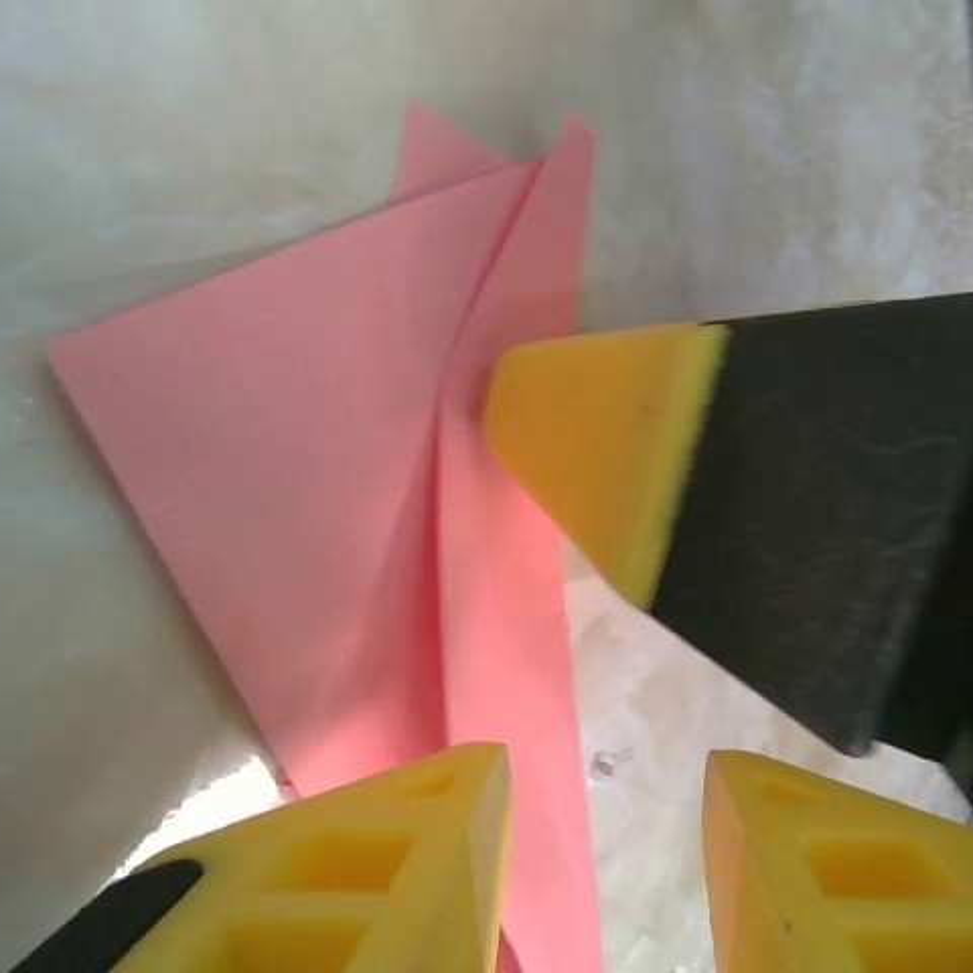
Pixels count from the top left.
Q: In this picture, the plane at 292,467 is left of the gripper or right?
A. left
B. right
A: A. left
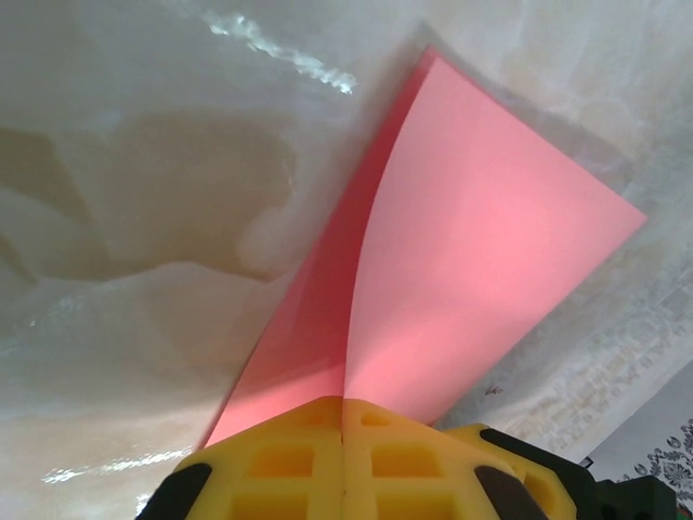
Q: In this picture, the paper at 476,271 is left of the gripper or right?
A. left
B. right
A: B. right
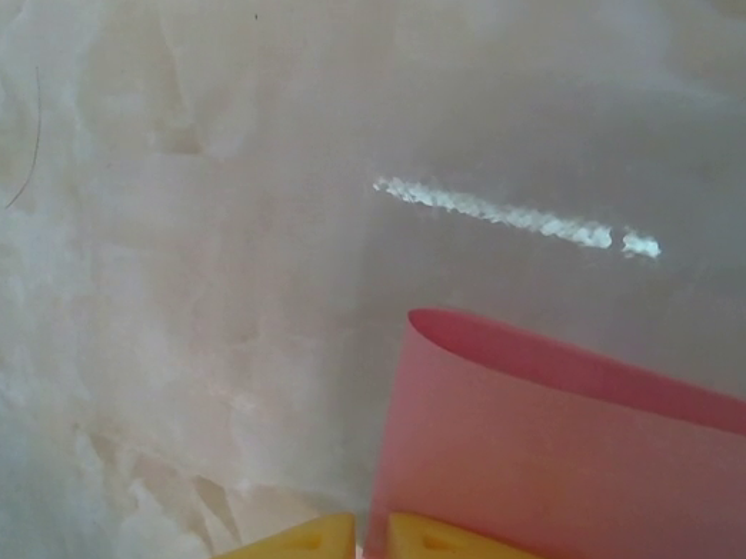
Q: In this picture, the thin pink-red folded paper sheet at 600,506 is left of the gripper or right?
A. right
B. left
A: A. right
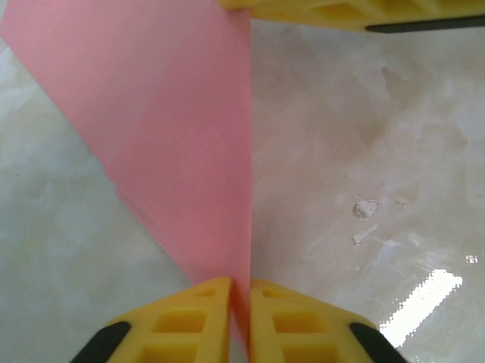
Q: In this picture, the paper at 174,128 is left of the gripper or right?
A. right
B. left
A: B. left
